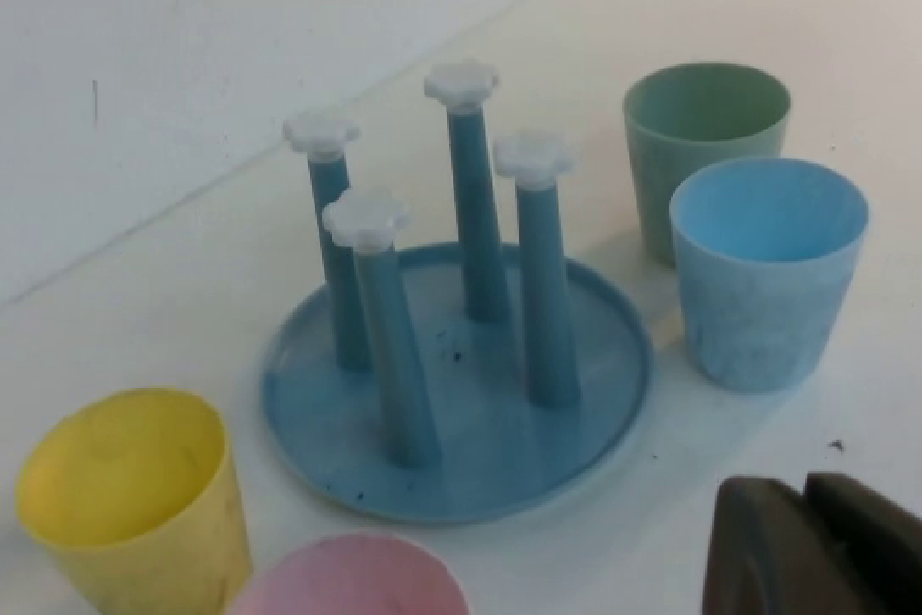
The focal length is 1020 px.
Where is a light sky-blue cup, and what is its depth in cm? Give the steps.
Pixel: (768, 229)
Opposite edges: (770, 158), (770, 390)
Apparent size = 390 − 158 = 232 px
Physical size ≈ 10.4 cm
Depth = focal length × physical size / apparent size = 1020 × 10.4 / 232 = 45.7 cm
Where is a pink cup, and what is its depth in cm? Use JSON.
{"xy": [361, 609], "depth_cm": 34.8}
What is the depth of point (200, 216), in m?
0.664
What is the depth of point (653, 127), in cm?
53.9
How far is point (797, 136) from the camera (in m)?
0.618
